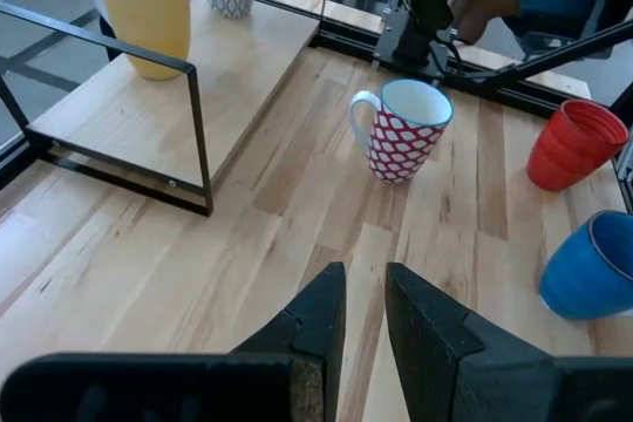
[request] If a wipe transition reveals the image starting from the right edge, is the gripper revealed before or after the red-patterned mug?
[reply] after
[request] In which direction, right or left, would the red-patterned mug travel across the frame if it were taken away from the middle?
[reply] right
